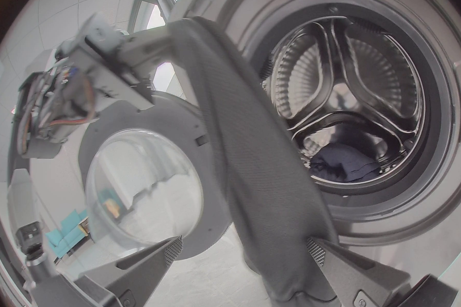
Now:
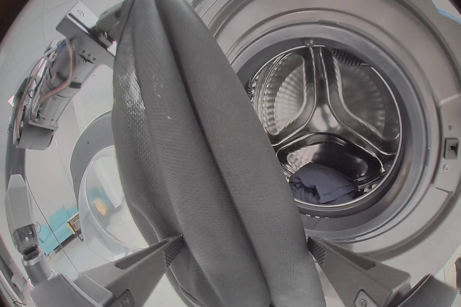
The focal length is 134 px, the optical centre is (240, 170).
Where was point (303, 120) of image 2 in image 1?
[319, 102]
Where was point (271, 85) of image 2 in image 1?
[282, 69]
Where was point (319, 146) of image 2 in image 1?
[337, 127]
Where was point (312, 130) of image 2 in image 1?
[329, 110]
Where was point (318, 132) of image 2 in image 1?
[336, 111]
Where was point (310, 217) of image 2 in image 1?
[339, 196]
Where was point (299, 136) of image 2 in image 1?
[316, 118]
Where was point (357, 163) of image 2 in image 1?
[376, 144]
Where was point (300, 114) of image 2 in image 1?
[315, 96]
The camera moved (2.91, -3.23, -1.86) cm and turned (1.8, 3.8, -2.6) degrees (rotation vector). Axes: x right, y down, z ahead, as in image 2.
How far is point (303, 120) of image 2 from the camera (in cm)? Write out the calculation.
Match in image 1: (319, 102)
Lens distortion: too large to triangulate
Depth by eye ≈ 39.4 cm
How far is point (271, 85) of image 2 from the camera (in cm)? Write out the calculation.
Match in image 1: (282, 69)
Lens distortion: too large to triangulate
Depth by eye ≈ 42.0 cm
